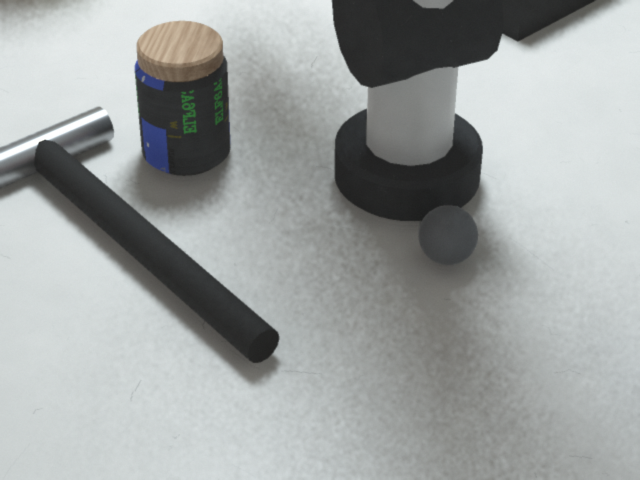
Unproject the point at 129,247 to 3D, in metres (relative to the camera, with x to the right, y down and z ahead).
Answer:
(-0.126, 0.005, 0.963)

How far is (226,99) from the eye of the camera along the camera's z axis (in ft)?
3.378

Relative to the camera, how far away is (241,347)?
2.923 feet

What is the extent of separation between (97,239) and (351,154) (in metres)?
0.185

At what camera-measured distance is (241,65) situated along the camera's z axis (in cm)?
116.3

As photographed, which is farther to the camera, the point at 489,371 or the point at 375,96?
the point at 375,96

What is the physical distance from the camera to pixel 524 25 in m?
1.188

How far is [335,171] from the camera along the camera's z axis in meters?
1.034

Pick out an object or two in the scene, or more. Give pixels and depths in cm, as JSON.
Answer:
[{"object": "jar", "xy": [182, 97], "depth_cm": 99.9}, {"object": "ball", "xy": [448, 235], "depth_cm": 94.8}]

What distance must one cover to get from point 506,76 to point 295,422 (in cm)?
40.9

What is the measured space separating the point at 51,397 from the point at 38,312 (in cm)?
7.8

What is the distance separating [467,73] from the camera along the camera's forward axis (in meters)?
1.156

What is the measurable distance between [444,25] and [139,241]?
24.3 centimetres

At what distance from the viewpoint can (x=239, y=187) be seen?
1039mm

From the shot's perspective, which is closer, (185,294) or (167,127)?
(185,294)

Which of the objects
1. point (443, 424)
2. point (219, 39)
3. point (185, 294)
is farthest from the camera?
point (219, 39)

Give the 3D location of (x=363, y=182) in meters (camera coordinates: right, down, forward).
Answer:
(0.030, -0.040, 0.999)

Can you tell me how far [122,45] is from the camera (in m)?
1.185
